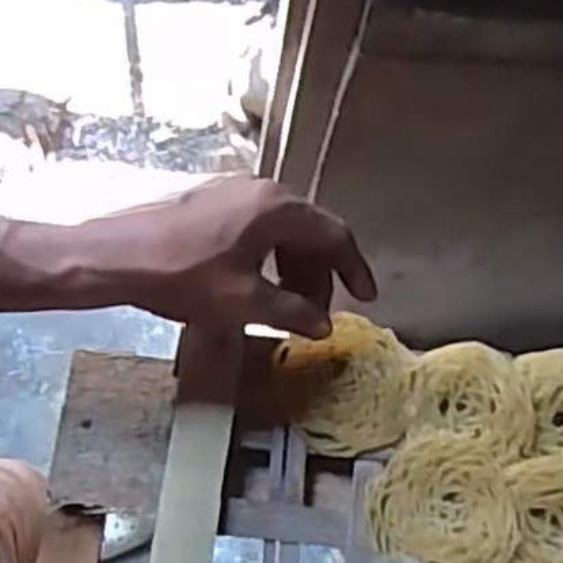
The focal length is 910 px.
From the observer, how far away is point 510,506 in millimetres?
469

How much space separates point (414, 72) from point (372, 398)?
0.368 meters

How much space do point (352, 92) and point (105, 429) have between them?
0.413 m

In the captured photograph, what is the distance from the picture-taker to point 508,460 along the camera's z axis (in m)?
0.479

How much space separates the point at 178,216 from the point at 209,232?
16 millimetres

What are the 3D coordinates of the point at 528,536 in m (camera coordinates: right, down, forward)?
(0.124, 0.129, 0.470)

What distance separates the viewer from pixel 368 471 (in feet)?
1.566

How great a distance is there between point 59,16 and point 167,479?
1269 mm

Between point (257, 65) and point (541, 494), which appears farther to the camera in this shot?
point (257, 65)

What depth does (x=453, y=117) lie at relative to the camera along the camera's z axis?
820 millimetres

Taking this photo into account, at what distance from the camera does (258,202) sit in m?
0.419

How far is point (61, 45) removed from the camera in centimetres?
155.9

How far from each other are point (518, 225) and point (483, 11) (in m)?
0.359

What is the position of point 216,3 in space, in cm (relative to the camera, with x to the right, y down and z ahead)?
(-12.0, -50.2, 165.8)

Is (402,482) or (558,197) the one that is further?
(558,197)

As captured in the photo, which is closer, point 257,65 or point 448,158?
point 448,158

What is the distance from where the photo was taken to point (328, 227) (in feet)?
1.463

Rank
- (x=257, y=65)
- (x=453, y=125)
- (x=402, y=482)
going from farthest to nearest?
(x=257, y=65) → (x=453, y=125) → (x=402, y=482)

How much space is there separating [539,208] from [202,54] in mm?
827

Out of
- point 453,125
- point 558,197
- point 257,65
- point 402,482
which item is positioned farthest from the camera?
point 257,65

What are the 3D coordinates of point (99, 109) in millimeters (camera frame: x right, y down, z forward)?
(-318, -300, 1578)

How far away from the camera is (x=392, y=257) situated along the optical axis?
1069 mm

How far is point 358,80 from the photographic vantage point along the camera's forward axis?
0.773m
